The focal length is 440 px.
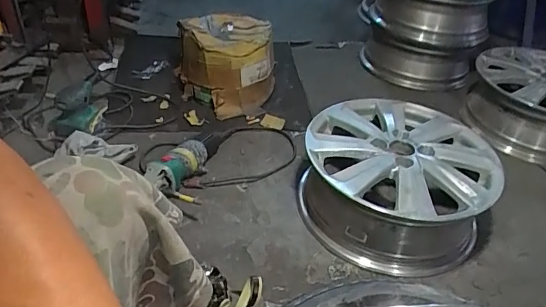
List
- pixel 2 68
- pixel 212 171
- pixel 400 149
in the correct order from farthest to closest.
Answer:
pixel 2 68 > pixel 212 171 > pixel 400 149

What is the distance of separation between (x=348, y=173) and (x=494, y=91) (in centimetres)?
65.5

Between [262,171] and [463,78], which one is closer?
[262,171]

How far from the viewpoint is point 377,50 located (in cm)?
150.3

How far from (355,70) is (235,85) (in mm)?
516

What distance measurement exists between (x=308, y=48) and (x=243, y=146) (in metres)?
0.596

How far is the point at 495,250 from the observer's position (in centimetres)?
92.2

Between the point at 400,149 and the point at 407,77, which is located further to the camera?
the point at 407,77

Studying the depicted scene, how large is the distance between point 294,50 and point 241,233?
861 mm

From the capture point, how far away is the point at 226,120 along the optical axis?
1.220 m

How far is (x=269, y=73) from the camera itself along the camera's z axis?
4.133 feet

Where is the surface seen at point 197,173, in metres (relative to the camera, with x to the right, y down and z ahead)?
(-0.173, 0.045, 1.018)

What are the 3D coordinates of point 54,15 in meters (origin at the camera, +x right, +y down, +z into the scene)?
(-0.790, -0.499, 1.608)

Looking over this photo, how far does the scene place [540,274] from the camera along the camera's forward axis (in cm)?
91.3

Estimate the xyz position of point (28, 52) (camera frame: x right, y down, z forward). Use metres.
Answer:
(-0.673, -0.278, 1.223)

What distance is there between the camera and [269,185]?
40.64 inches

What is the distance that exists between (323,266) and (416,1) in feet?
2.926

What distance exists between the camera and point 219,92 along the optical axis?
4.022 feet

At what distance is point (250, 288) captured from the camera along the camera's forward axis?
0.631 meters

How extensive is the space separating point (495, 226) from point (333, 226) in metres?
0.395

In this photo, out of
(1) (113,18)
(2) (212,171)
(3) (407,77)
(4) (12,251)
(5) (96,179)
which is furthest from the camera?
(1) (113,18)

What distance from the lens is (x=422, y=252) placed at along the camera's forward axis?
0.883 metres

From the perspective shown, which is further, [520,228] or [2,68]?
[2,68]
